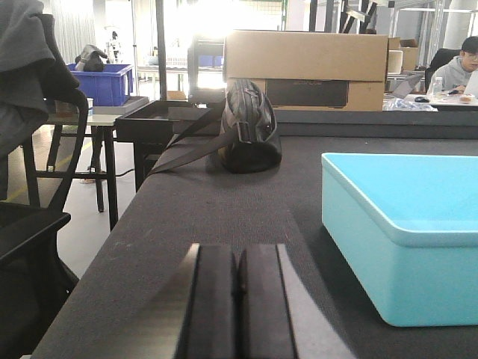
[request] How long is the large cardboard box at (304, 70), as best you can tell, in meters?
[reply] 0.46
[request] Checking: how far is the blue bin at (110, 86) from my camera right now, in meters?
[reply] 1.67
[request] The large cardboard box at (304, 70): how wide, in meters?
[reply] 0.21
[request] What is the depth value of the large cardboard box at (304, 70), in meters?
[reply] 1.05
